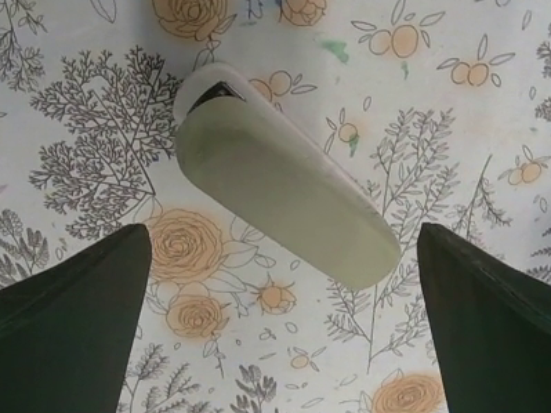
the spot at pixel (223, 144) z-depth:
163 mm
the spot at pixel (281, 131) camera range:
171 mm
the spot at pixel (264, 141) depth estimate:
165 mm
